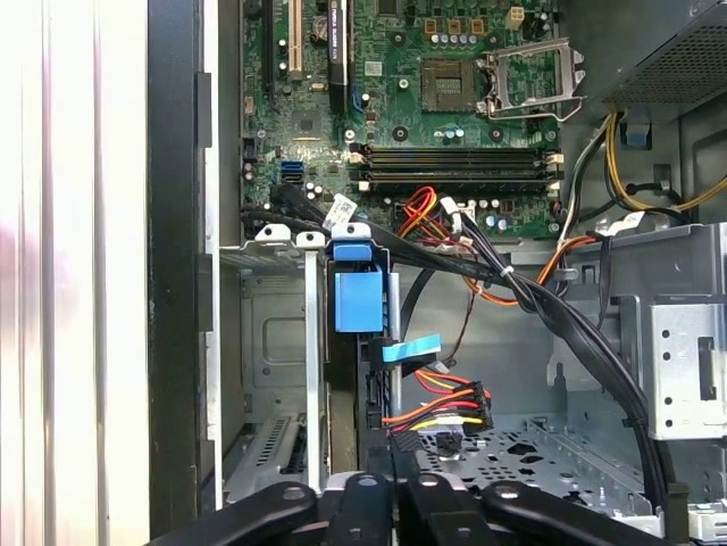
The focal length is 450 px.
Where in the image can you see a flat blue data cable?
(409, 349)

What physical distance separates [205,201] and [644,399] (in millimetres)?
234

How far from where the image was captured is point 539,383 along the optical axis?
36.3 centimetres

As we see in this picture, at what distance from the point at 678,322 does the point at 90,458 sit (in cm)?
39.9

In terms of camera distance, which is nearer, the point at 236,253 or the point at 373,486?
the point at 373,486

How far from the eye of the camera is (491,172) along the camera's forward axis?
1.107ft

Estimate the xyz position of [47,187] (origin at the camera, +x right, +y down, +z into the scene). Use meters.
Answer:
(-0.245, -0.071, 0.349)

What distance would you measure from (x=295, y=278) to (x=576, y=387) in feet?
0.705

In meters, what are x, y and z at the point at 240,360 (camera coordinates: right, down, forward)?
(-0.089, 0.061, 0.335)

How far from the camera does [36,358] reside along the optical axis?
345 mm

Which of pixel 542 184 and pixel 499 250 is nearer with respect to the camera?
pixel 542 184

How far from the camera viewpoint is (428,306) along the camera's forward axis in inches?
14.18

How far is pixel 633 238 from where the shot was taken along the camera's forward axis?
25.7cm

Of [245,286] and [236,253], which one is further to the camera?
[245,286]

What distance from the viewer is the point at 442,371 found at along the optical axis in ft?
1.137

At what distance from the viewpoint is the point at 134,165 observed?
0.353 metres

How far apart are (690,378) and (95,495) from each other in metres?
0.398

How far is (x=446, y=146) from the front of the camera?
34.7cm
